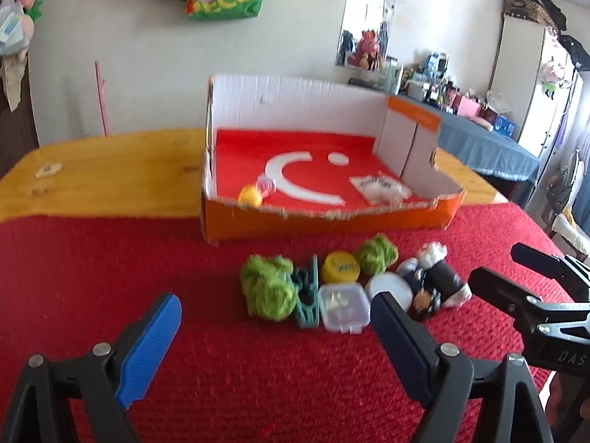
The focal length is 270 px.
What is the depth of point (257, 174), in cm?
31.3
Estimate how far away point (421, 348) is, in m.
0.068
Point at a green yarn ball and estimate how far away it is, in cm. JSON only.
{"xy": [268, 290], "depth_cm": 15.4}
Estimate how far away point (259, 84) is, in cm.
33.0
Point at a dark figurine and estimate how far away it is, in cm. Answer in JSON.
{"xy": [422, 295], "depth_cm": 17.4}
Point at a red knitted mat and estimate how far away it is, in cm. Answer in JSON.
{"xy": [231, 377], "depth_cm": 13.2}
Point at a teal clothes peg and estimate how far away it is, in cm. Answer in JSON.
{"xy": [306, 299], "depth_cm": 17.5}
